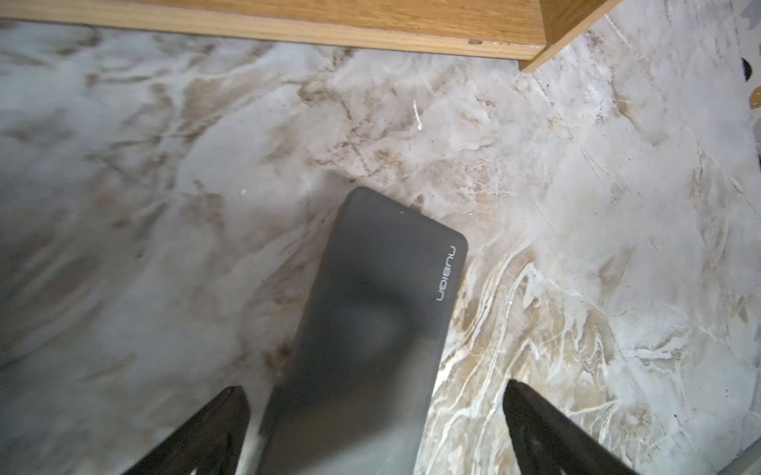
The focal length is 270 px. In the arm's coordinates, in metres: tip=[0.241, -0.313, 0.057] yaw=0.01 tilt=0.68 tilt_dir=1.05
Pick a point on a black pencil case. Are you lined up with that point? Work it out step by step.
Black pencil case: at (371, 313)
Where the gripper would land if it went straight down: (357, 378)
Offset right in the image ≈ 0.006 m
Offset up in the image ≈ 0.025 m
Image right, in the arm's axes = (cos(yaw), sin(yaw)) = (cos(0.01), sin(0.01)) = (1.000, 0.010)
Image up, in the arm's axes = (-sin(yaw), cos(yaw)) = (-0.010, 1.000)
Move = offset right · image right + offset up · image up = 0.006 · (1.000, 0.010) + 0.025 · (-0.010, 1.000) = (0.006, 0.025) m
Goal = tip + move = (0.241, -0.313) + (0.006, 0.025) = (0.247, -0.288) m
Length of the move = √(0.006² + 0.025²) = 0.026 m
Lined up (within 0.02 m)? 0.026 ≥ 0.02, so no
